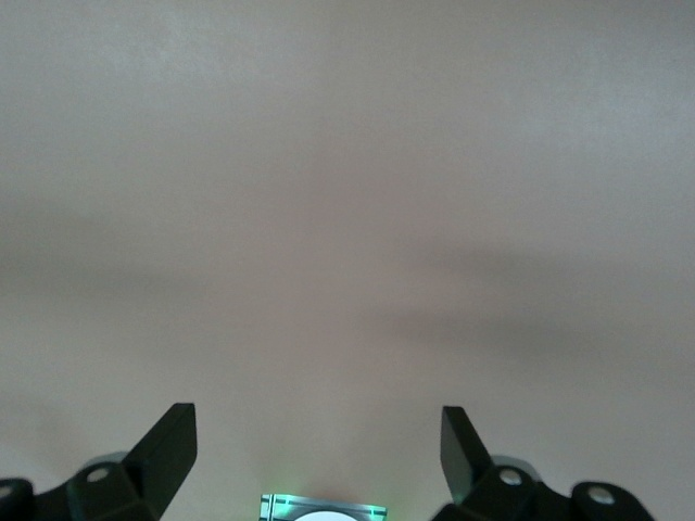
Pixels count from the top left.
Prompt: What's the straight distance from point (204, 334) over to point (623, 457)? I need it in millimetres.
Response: 636 mm

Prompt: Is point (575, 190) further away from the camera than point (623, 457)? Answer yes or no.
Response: no

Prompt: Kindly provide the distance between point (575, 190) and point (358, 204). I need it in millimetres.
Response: 263 mm

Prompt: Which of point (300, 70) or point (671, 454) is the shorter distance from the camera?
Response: point (300, 70)

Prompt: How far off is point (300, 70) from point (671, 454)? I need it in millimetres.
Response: 745 mm

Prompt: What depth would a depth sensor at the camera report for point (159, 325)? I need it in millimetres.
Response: 562 mm

